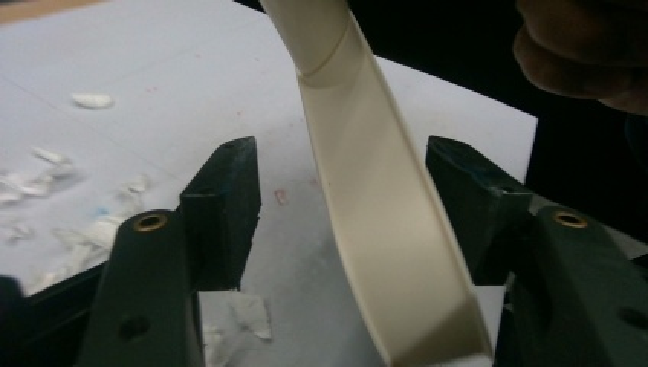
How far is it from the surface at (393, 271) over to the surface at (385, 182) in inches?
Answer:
0.9 in
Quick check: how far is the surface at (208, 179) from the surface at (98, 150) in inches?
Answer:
7.7 in
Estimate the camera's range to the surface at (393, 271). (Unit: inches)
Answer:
3.0 in
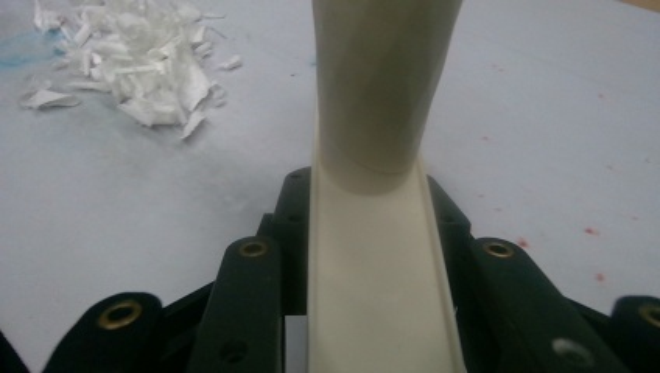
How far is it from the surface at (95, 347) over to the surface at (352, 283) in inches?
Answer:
1.8 in
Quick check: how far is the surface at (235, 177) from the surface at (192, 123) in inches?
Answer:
2.1 in
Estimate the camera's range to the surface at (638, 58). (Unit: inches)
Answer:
10.7 in
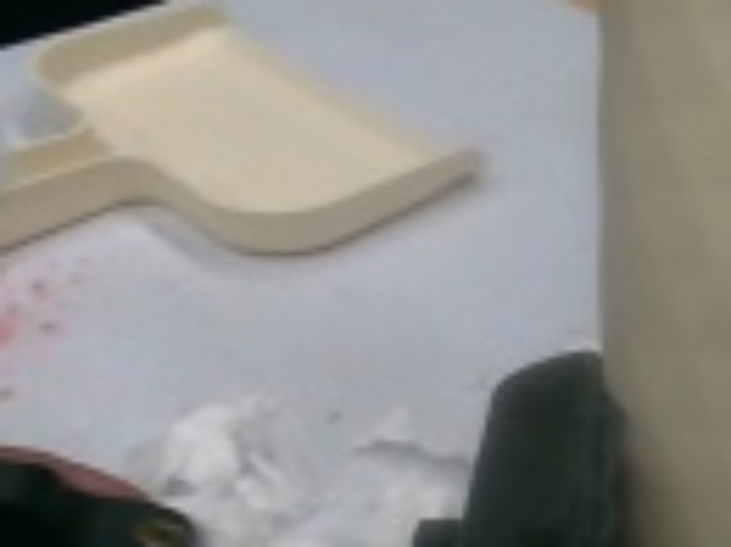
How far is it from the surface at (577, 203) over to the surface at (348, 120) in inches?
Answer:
4.2 in
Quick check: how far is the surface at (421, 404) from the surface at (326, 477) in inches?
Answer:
1.6 in
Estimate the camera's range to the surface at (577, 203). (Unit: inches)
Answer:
18.0 in
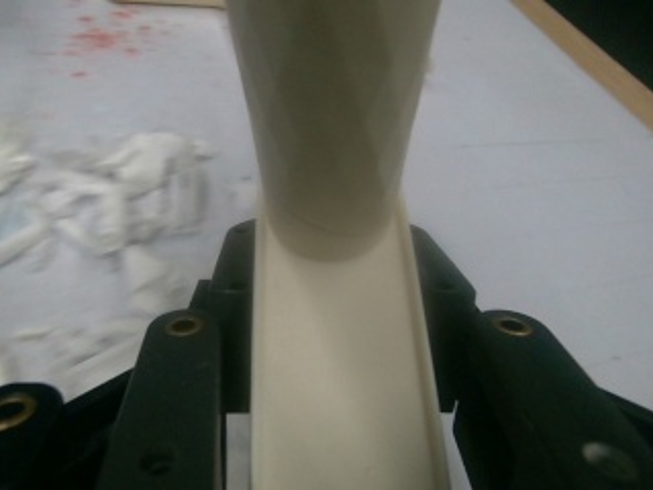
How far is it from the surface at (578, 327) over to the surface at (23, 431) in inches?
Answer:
7.5 in
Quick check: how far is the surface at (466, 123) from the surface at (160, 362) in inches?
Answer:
9.2 in
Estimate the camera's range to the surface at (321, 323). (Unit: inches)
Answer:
3.1 in
